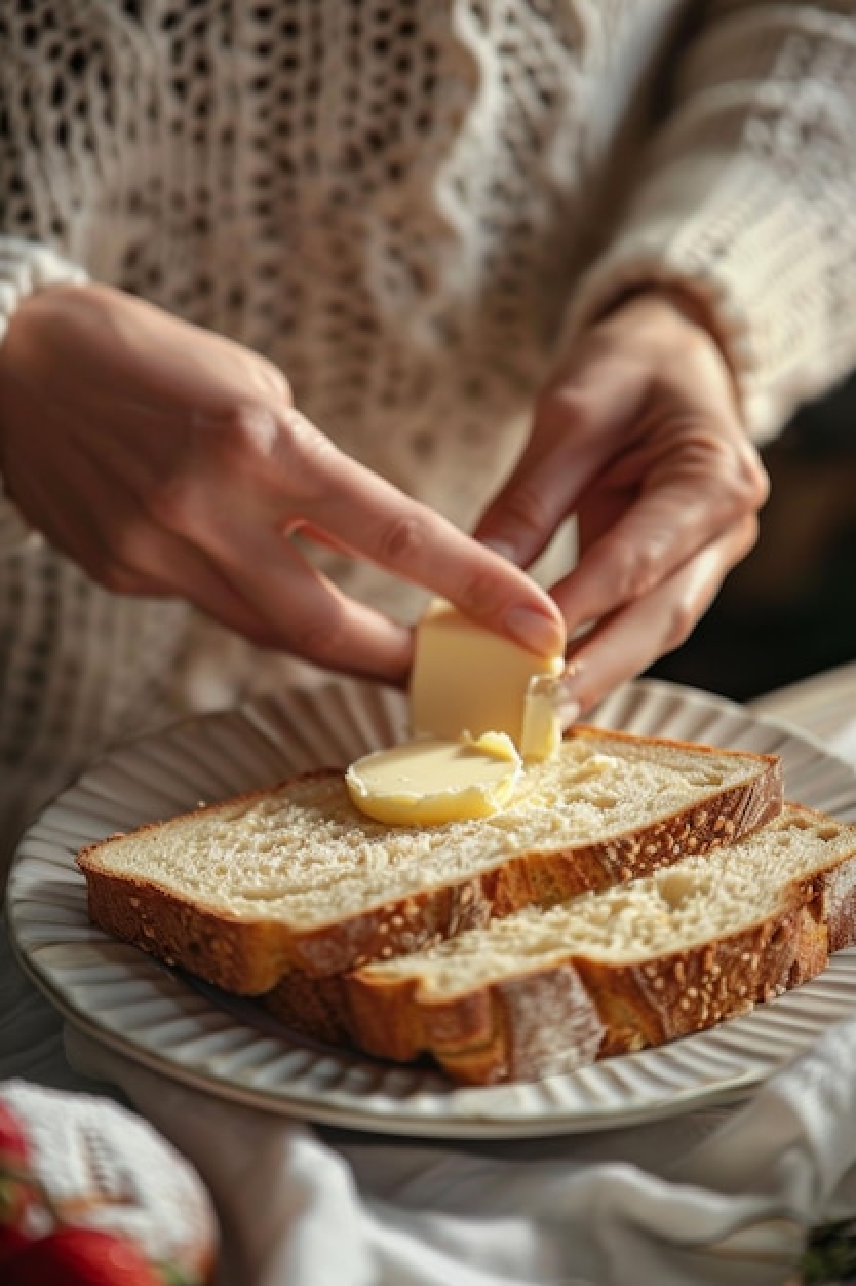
For my depth test, please say which of the spot at pixel [115, 114] and the pat of butter seen at [436, 781] is the farther object.
Answer:
spot at pixel [115, 114]
For my depth test, please say which of the spot at pixel [230, 489] and the spot at pixel [776, 284] is the farther object.
Answer:
spot at pixel [776, 284]
What distance is the spot at pixel [651, 604] from the camera at (centimeters)? A rough figure will do. Number only.
Answer:
60
How far does the pat of butter seen at [436, 781] sit from the spot at pixel [776, 284] (centimeters)? A rough figure will do. Number only.
Answer:
23
